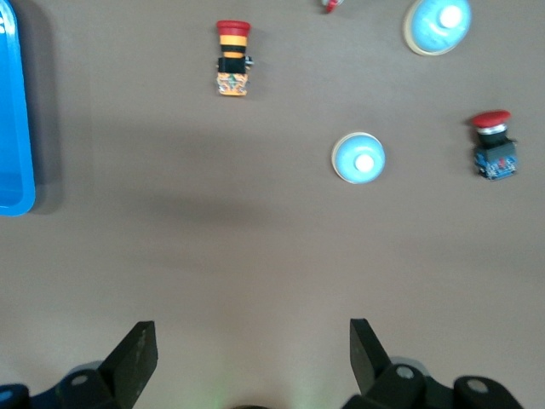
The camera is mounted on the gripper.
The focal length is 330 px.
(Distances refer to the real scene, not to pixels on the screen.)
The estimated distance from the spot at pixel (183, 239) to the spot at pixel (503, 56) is 45.7 centimeters.
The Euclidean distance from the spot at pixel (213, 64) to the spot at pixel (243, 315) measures 35.2 centimeters.
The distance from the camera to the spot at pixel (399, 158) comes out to 41.9 centimeters.
